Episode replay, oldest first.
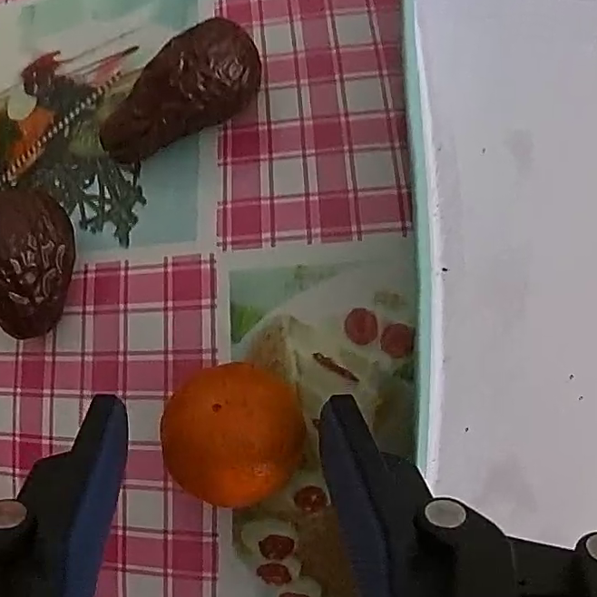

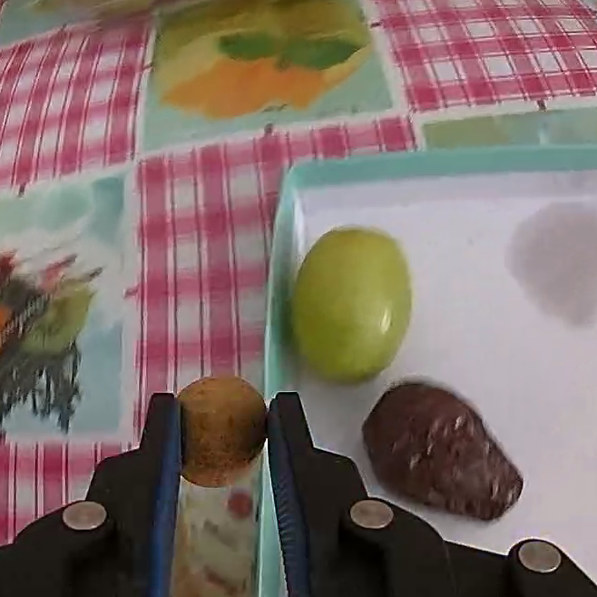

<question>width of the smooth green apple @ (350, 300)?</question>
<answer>The real width of the smooth green apple @ (350, 300) is roughly 1.5 inches.</answer>
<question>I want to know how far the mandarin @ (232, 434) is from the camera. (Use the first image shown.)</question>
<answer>The mandarin @ (232, 434) has a depth from the camera of 4.8 inches.</answer>
